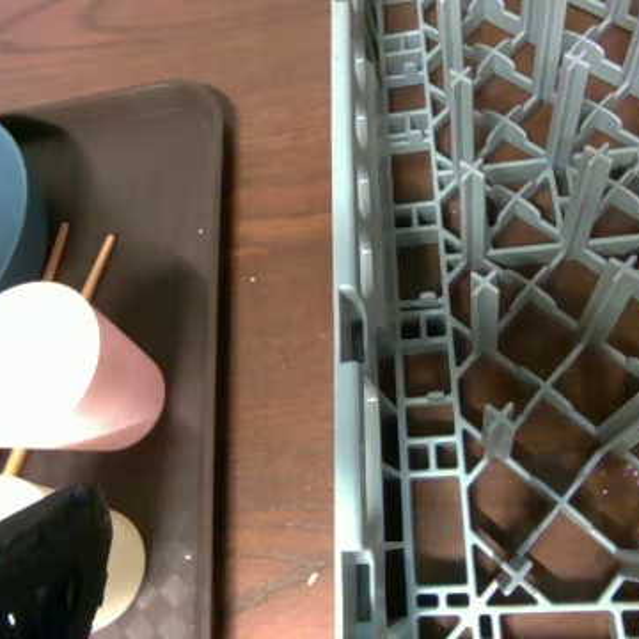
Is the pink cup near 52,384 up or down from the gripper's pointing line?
Down
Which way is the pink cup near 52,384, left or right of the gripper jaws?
Left
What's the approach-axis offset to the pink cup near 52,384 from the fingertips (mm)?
141 millimeters
